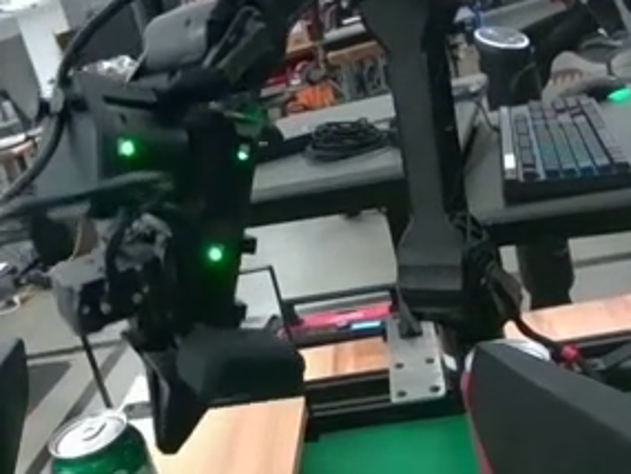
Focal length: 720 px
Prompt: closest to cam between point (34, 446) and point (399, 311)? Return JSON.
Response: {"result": "point (399, 311)"}

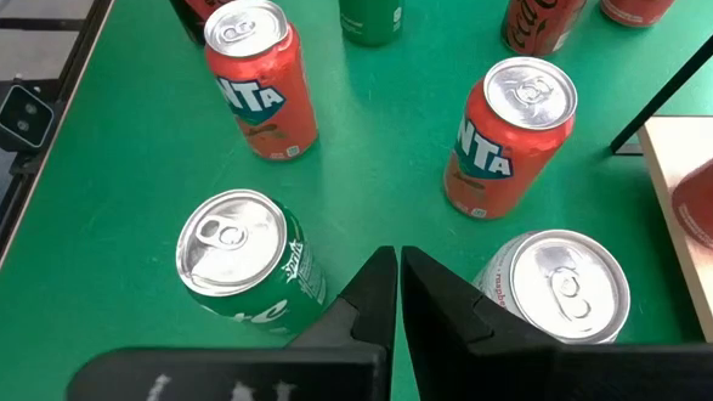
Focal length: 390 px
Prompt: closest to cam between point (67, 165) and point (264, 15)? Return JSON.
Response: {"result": "point (264, 15)"}

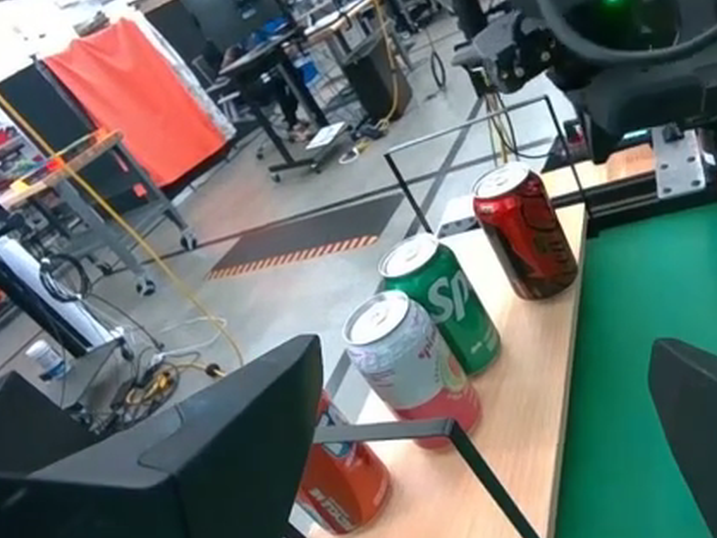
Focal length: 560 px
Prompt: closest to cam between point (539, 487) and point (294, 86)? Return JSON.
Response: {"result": "point (539, 487)"}

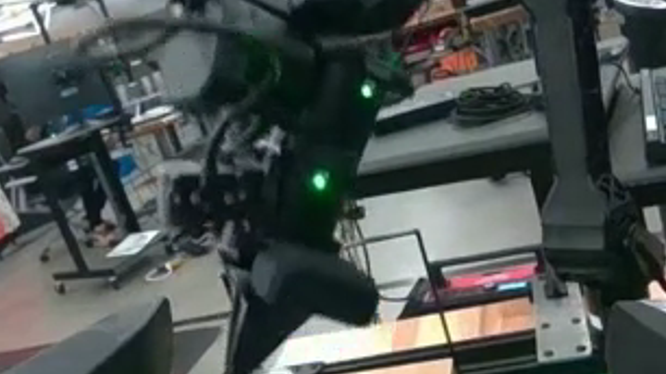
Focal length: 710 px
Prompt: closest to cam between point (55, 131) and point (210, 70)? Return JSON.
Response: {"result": "point (210, 70)"}

